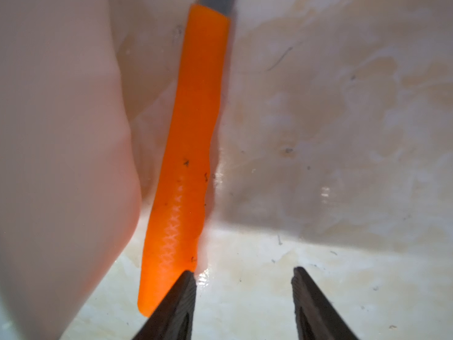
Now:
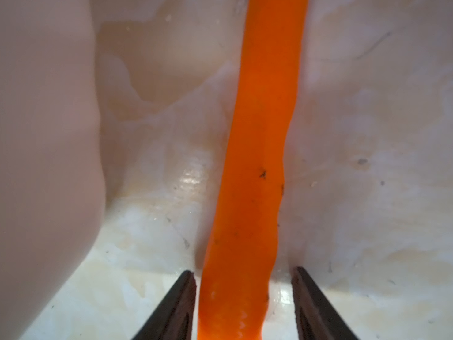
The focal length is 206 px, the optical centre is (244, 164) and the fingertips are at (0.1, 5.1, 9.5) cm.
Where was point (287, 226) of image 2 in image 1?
[237, 207]
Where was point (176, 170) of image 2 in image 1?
[146, 165]
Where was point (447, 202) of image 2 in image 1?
[366, 181]
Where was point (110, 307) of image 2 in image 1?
[116, 276]
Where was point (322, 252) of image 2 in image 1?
[271, 227]
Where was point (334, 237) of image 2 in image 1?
[277, 215]
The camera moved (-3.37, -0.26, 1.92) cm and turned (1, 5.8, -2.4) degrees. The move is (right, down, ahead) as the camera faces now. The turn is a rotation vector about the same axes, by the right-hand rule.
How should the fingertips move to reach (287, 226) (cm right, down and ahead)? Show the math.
Same point in image 1: (237, 207)
Lens distortion: small
Without the rotation = (237, 207) rotated by (-1, -5.8, 2.4) degrees = (214, 210)
Parallax in x = 214 - 287 = -73 px
Pixels from centre = 214 - 244 = -30 px
Depth = (focal length * move right - pixels from centre * move ahead) / parallax = (206 * (-3.37) - (-30) * 1.92) / (-73) = (-694.22 - (-57.6)) / (-73) = -636.62 / (-73) = 8.7 cm
Right of the camera ≈ 1.8 cm
Down from the camera ≈ 2.4 cm
From the fingertips = (right, down, depth) - fingertips = (1.8, 2.4, 8.7) - (0.1, 5.1, 9.5) = (1.7, -2.7, -0.8) cm
Between the fingers? no
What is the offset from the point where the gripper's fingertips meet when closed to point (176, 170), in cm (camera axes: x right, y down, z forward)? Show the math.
Same point in image 1: (146, 165)
Lens distortion: small
Without the rotation = (146, 165) rotated by (-1, -5.8, 2.4) degrees = (119, 164)
Parallax in x = 119 - 176 = -57 px
Pixels from centre = 119 - 244 = -125 px
Depth = (focal length * move right - pixels from centre * move ahead) / parallax = (206 * (-3.37) - (-125) * 1.92) / (-57) = (-694.22 - (-240)) / (-57) = -454.22 / (-57) = 8.0 cm
Right of the camera = (x - centre x) * depth / focal length = (176 - 244) * 8.0 / 206 = -2.6 cm
Down from the camera = (y - centre y) * depth / focal length = (170 - 164) * 8.0 / 206 = 0.2 cm
From the fingertips = (right, down, depth) - fingertips = (-2.6, 0.2, 8.0) - (0.1, 5.1, 9.5) = (-2.7, -4.9, -1.5) cm
Between the fingers? no
